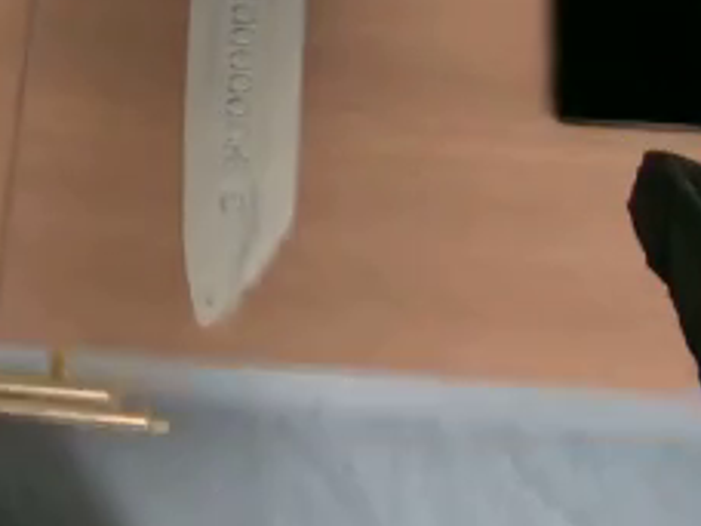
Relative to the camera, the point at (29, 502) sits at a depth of 107.3cm.
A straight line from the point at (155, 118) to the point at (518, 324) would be 15.3cm long.
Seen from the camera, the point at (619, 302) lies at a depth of 38.0cm.
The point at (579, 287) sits 38.0cm from the camera.
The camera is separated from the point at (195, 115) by 36.8cm.
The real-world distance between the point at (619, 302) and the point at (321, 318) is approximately 10.7cm.
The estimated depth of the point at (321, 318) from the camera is 36.4cm.
